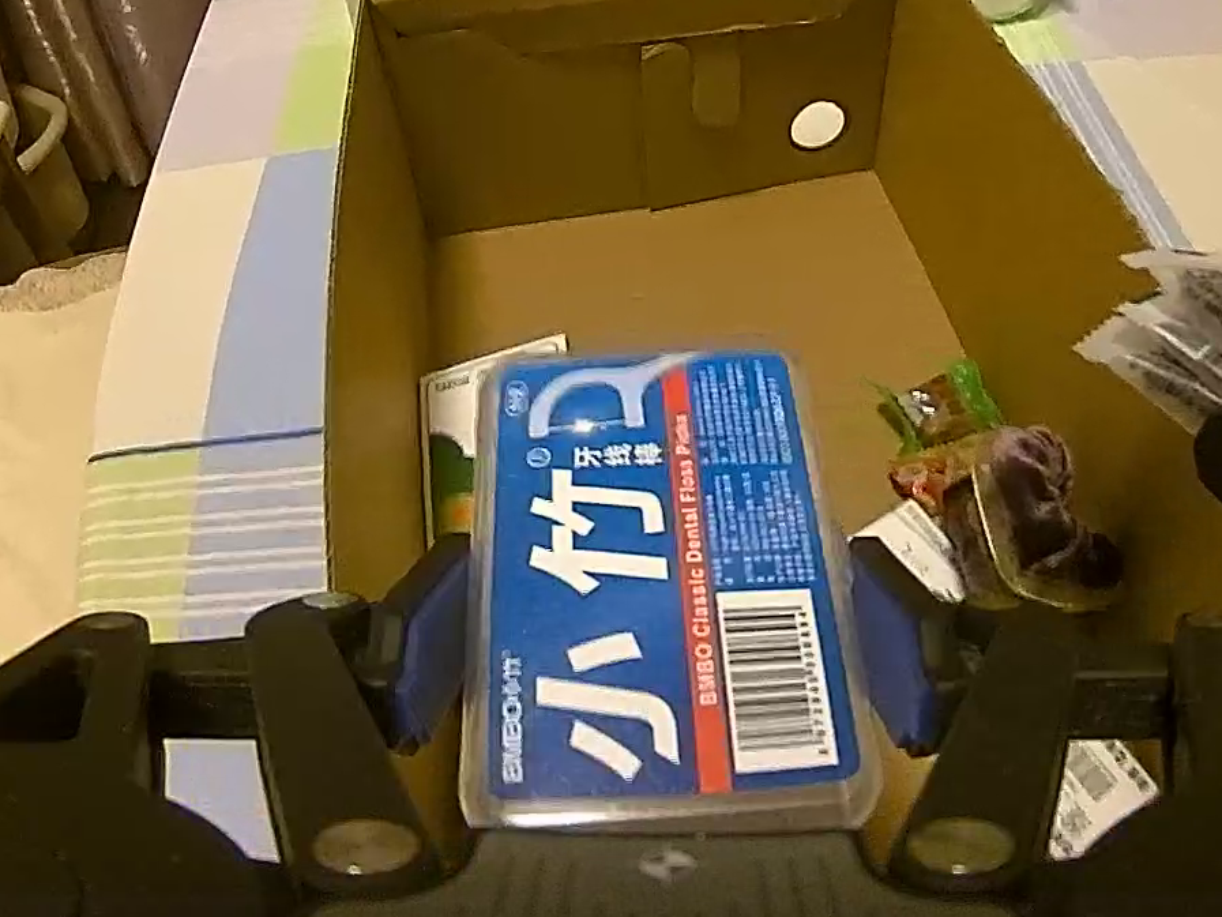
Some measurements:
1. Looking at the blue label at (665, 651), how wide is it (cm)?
4.6cm
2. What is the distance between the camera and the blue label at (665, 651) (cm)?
12.7cm
